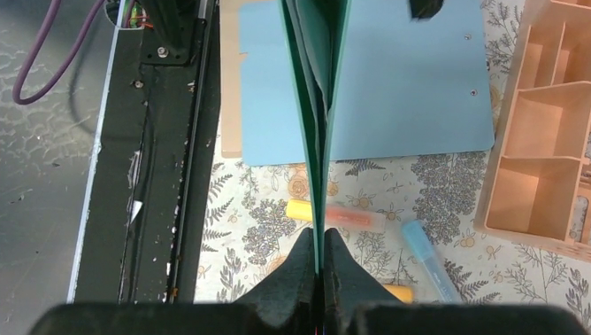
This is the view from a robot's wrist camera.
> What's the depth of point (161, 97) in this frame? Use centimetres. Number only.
53.0
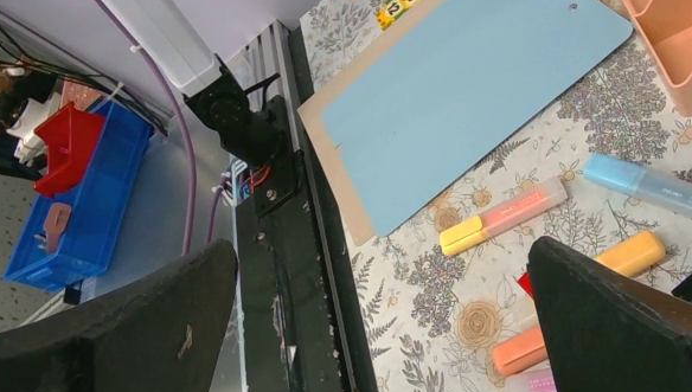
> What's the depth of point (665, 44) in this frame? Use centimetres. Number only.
40.8
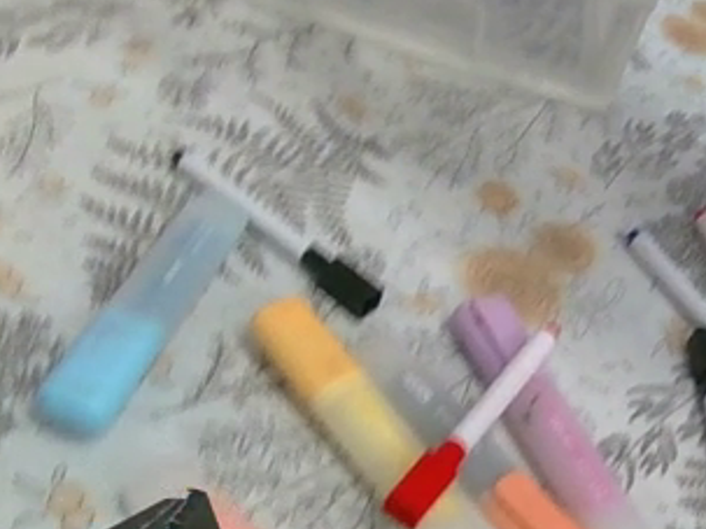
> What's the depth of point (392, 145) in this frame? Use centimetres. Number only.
47.2
